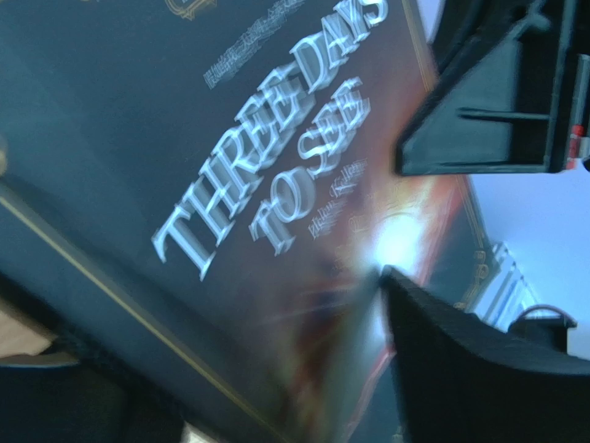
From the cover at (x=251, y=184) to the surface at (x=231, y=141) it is 0.5 inches.
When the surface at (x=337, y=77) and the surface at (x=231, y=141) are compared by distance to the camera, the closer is the surface at (x=231, y=141).
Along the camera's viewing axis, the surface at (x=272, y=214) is 4.2 inches out.
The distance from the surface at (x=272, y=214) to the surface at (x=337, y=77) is 1.9 inches.
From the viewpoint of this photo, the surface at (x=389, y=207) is 5.6 inches away.
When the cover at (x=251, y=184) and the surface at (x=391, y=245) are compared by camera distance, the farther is the surface at (x=391, y=245).
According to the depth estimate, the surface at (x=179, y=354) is 3.4 inches from the camera.
